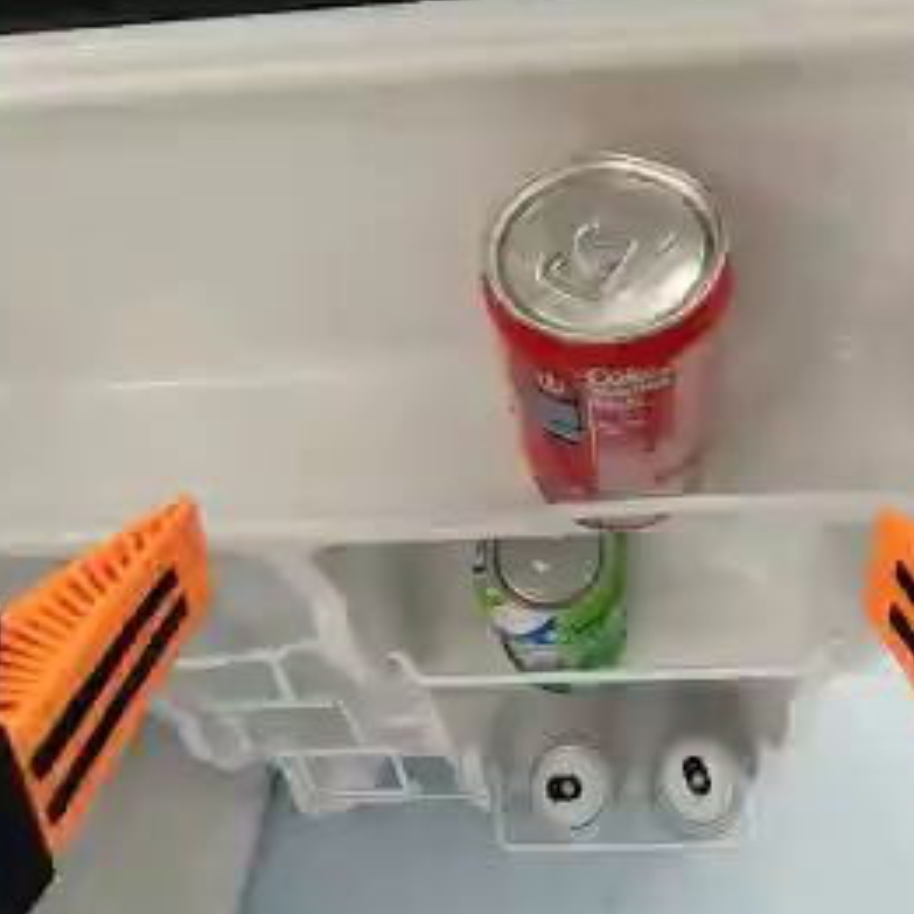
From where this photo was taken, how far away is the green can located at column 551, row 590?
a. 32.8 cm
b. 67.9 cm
a
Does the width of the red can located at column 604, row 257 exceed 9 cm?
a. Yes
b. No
b
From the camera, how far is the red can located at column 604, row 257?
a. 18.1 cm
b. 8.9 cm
a
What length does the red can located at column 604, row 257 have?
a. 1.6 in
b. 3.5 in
b
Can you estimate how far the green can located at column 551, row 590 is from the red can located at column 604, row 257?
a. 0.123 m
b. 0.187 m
b
